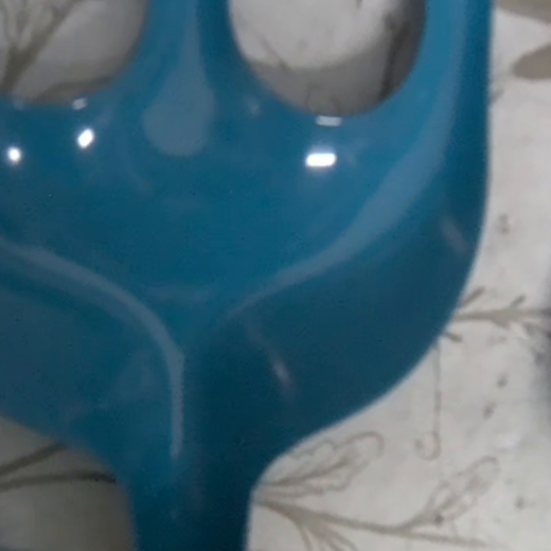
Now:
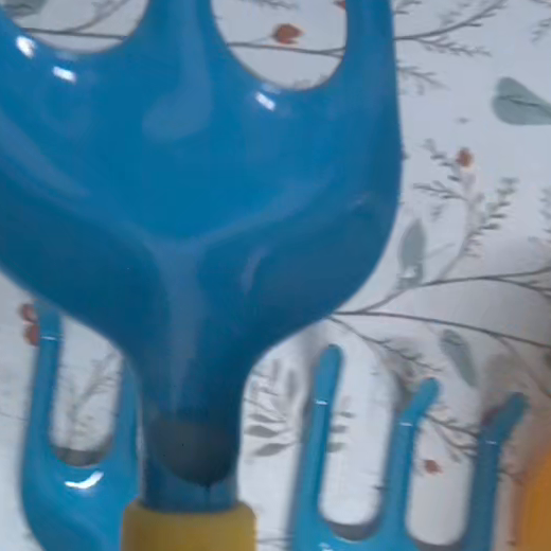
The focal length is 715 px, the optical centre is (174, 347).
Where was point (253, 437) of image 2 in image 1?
[518, 19]
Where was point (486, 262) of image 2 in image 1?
out of view
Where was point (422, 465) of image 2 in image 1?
out of view
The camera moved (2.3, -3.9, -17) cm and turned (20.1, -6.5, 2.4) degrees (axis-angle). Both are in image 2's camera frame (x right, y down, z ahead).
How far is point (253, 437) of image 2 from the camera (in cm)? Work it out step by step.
Same point in image 1: (518, 19)
Lens distortion: small, but non-square pixels can throw off triangulation
Estimated depth: about 26.2 cm
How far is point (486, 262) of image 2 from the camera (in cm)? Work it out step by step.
Same point in image 1: out of view, so can't triangulate
Estimated depth: about 27.5 cm
